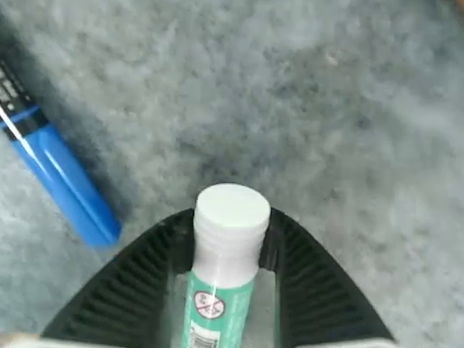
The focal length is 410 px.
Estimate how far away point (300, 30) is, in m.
0.103
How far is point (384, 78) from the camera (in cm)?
11.0
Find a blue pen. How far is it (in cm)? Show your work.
Location: (36, 139)
Edge pixels: (12, 145), (47, 120)
Span in pixels = sqrt((47 - 12)^2 + (145 - 120)^2) = 43 px
True span ≈ 1.1 cm
Distance from the camera = focal length * true span / span in pixels = 410 * 1.1 / 43 = 10.5 cm
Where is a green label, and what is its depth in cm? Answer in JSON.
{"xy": [216, 312], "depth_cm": 12.3}
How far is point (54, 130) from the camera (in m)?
0.112
